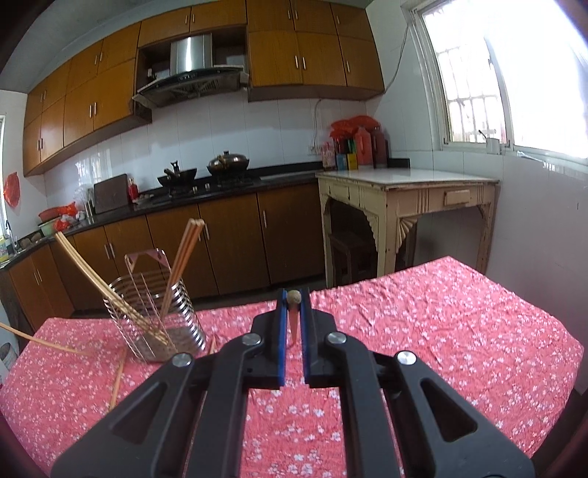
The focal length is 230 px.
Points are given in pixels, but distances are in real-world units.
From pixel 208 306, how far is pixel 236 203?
2.458 ft

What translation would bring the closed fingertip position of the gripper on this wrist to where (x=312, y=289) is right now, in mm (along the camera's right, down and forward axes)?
(133, 318, 1450)

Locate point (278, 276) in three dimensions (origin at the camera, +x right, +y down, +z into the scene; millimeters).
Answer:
(-103, 261, 1596)

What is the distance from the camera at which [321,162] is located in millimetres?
1958

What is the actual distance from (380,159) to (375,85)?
667 mm

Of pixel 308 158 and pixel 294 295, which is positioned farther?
pixel 308 158

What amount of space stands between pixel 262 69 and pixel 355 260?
4.744 feet

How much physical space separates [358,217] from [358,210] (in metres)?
0.051

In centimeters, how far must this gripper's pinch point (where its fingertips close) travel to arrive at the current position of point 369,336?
26.1

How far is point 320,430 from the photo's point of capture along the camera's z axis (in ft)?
0.609

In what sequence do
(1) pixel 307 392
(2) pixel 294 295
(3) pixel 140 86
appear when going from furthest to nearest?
(3) pixel 140 86 > (1) pixel 307 392 > (2) pixel 294 295

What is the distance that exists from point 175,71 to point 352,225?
1.754 meters

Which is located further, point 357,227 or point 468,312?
point 357,227

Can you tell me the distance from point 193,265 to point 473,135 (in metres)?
2.120

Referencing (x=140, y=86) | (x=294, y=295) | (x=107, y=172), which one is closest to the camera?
(x=294, y=295)

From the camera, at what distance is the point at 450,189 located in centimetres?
72.0

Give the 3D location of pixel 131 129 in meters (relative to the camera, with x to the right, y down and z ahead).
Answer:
(-1.466, -0.994, 1.468)

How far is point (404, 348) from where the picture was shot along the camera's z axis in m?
0.287

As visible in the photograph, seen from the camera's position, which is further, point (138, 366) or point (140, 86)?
point (140, 86)

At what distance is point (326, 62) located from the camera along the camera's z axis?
53.10 inches

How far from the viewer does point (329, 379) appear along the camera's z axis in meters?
0.067

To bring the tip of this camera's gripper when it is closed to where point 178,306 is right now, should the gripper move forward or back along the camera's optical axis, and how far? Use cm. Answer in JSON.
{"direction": "forward", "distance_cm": 15.2}

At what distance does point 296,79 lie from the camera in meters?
1.355

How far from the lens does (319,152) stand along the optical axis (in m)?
1.931

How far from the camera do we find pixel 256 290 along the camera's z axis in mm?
1611

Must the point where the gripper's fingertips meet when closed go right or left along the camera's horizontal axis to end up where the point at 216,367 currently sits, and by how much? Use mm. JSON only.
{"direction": "left", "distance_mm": 26}

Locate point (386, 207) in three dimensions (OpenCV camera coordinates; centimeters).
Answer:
(30.4, -10.7, 69.0)
